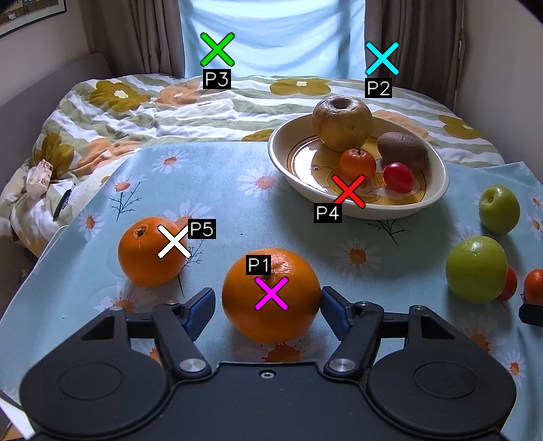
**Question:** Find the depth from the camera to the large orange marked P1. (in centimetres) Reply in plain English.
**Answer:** 12.5 cm.

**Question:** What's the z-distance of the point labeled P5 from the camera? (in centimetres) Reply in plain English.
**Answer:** It's about 17.9 cm away.

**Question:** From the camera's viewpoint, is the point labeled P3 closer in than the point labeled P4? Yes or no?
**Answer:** No.

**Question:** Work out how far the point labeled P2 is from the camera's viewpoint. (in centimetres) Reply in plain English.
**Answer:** About 104.8 cm.

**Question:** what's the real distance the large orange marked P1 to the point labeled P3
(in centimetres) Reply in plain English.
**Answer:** Estimated: 164.0 cm.

